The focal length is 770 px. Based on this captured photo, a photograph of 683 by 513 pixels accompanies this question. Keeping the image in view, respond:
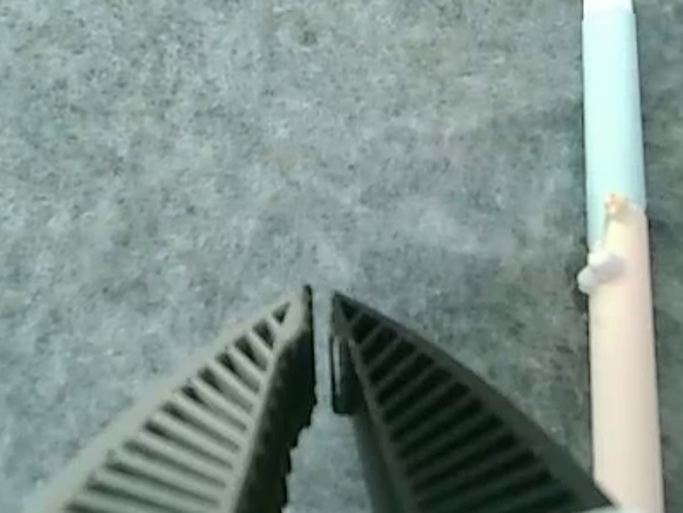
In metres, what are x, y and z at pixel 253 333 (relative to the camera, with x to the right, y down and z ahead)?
(-0.013, 0.011, 0.117)

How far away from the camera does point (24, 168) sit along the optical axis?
17.2 centimetres

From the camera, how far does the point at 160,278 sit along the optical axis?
162 millimetres

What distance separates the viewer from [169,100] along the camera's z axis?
174 mm

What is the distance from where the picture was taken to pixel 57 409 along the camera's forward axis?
0.155 m

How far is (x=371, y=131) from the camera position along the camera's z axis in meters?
0.170

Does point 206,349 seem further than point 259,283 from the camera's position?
No

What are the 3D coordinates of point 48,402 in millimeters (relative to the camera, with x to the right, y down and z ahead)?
(-56, 28, 156)

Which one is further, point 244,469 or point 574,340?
point 574,340

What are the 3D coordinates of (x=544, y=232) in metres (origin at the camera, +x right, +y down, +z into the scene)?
(0.043, -0.005, 0.161)

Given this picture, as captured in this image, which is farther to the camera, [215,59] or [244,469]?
[215,59]

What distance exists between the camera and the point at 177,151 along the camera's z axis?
17.1 centimetres

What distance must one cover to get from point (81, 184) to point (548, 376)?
10.5cm

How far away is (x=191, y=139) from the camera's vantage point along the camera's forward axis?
6.74 inches

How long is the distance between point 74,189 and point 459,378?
10.2 centimetres

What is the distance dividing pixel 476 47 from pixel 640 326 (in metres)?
0.073

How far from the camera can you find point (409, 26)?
0.177 metres

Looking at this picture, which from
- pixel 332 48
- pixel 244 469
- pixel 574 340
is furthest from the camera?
pixel 332 48

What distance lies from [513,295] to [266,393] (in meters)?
0.071

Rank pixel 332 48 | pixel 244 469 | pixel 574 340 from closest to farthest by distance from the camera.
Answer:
pixel 244 469, pixel 574 340, pixel 332 48

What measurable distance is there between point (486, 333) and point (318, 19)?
0.082m

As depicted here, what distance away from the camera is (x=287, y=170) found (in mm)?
168
